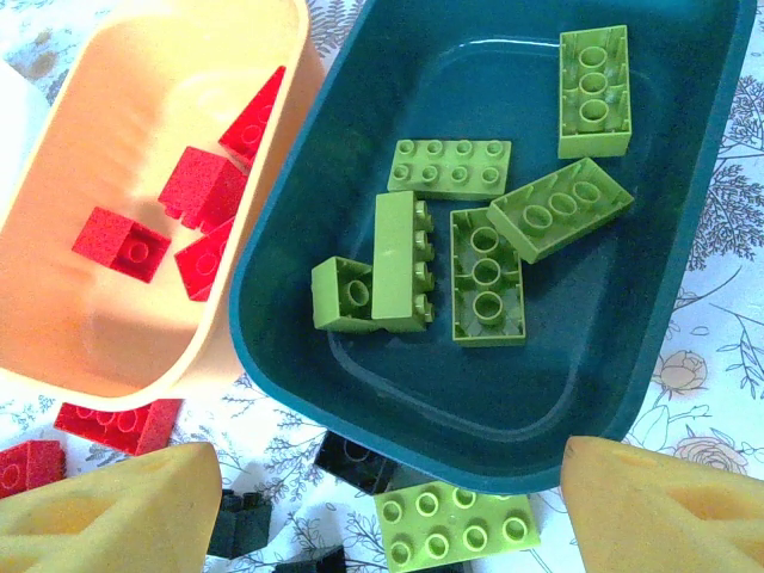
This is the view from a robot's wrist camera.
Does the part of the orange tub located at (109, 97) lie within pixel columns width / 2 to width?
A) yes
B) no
B
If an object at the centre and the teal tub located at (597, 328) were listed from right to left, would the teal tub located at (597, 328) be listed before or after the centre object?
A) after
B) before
B
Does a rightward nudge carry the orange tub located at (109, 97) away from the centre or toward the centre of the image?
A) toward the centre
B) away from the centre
A
